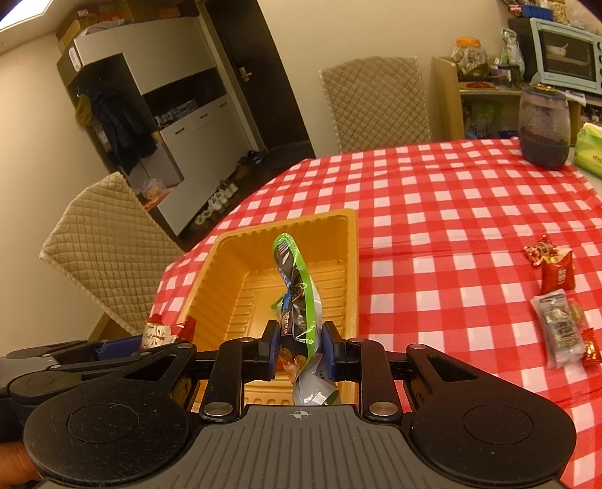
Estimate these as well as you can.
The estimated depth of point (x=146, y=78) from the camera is 171.2 centimeters.
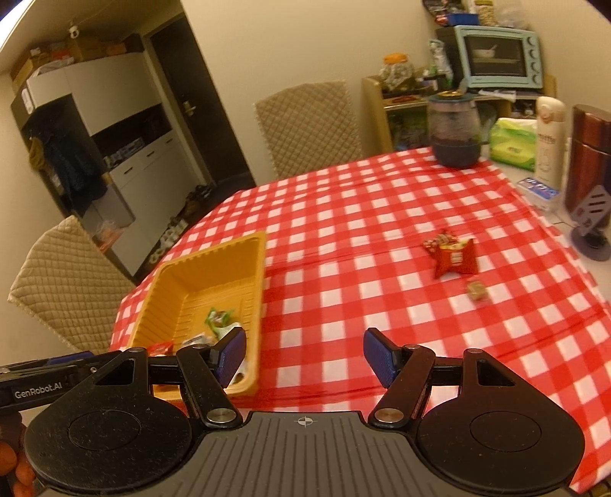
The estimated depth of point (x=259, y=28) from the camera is 106.4 centimeters.
